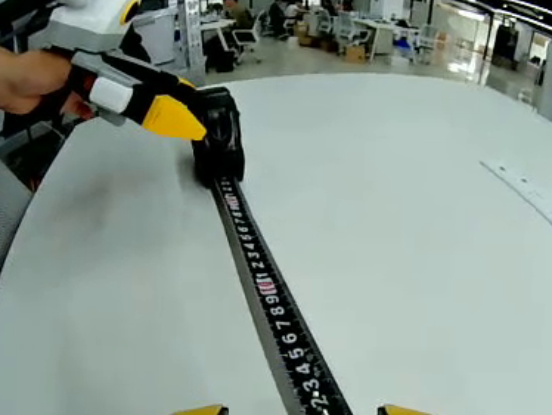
### Okay, point (232,331) versus point (177,275): which one's closer to the camera?
1. point (232,331) 2. point (177,275)
1. point (232,331)

### How far is point (313,411) from where the picture was taken?
1. 10.2 inches 2. 2.3 inches 3. 4.8 inches 4. 1.1 inches
3. 4.8 inches

### I want to know how far point (391,92) is from the camera.
1. 37.0 inches 2. 22.7 inches 3. 14.0 inches
2. 22.7 inches

### Which is the closer of the two, point (168,297) or point (214,12)?
1. point (168,297) 2. point (214,12)
1. point (168,297)

### How far does point (521,247) lie from the point of view of this shot?
1. 8.7 inches 2. 18.8 inches
1. 8.7 inches

